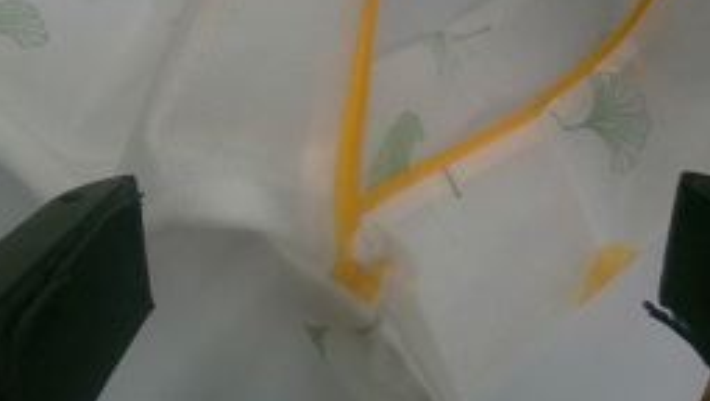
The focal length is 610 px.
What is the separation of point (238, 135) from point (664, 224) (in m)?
0.259

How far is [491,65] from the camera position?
0.298 metres

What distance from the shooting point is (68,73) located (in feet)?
0.708

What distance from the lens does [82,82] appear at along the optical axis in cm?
21.7

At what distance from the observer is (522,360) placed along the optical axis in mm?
246

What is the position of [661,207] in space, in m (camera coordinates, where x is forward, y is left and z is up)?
(0.308, -0.155, -0.003)

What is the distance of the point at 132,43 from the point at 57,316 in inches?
7.37

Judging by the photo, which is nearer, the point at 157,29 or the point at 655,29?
the point at 157,29

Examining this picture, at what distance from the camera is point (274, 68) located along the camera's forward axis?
0.119 m

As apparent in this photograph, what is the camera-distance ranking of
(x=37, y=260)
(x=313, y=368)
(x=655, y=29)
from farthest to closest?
(x=655, y=29) → (x=313, y=368) → (x=37, y=260)

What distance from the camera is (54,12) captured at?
22.2cm

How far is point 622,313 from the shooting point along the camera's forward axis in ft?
0.901

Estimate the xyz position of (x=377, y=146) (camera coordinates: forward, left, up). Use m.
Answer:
(0.256, -0.009, 0.023)

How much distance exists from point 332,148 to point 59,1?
165 mm

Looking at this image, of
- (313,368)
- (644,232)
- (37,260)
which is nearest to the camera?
(37,260)

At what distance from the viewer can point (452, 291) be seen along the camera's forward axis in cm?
24.5

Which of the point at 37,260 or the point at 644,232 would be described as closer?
the point at 37,260

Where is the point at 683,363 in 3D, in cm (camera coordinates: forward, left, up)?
(27.8, -14.8, -7.3)

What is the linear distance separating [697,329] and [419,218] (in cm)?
16.1

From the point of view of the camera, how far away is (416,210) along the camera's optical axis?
0.825 feet

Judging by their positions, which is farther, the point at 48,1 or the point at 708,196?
the point at 48,1

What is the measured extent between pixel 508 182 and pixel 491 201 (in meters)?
0.015
